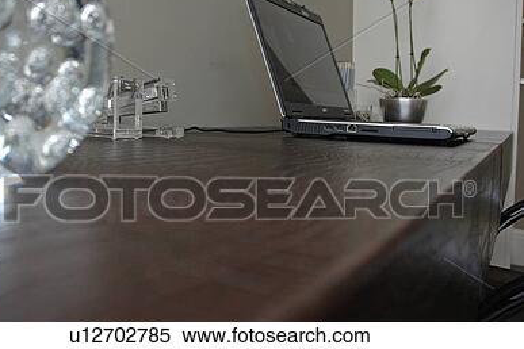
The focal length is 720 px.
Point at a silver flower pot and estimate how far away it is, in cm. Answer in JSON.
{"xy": [404, 110], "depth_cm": 160.5}
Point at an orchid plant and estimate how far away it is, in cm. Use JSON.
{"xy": [416, 64], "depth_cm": 183.8}
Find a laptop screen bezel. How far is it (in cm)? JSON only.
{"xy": [267, 56], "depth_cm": 99.3}
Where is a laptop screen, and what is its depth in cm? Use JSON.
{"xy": [299, 57], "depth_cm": 112.7}
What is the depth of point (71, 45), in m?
0.53
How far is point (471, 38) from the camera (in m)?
1.76
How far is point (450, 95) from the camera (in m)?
1.81
